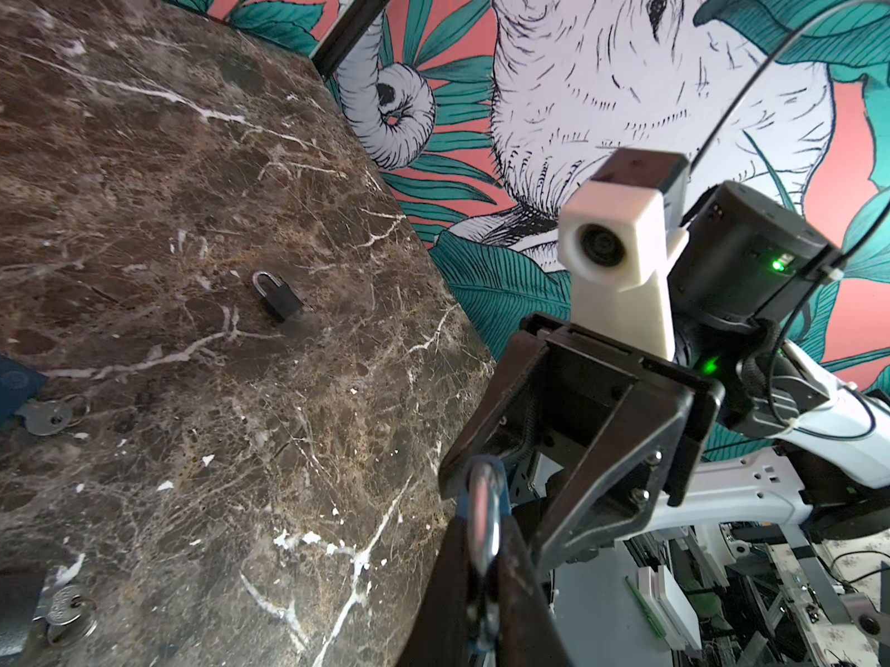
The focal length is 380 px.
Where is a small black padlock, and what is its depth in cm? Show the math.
Location: (284, 304)
Edge pixels: (258, 271), (292, 315)
Span in pixels = √((292 − 258)² + (315 − 271)²) = 56 px
Physical span ≈ 5.5 cm
Depth = focal length × physical span ÷ span in pixels = 380 × 5.5 ÷ 56 = 37.3 cm
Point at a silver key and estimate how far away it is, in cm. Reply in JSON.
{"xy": [47, 418], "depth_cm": 21.5}
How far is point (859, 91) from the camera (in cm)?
48.7
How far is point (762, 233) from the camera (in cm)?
18.4
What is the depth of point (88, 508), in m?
0.218
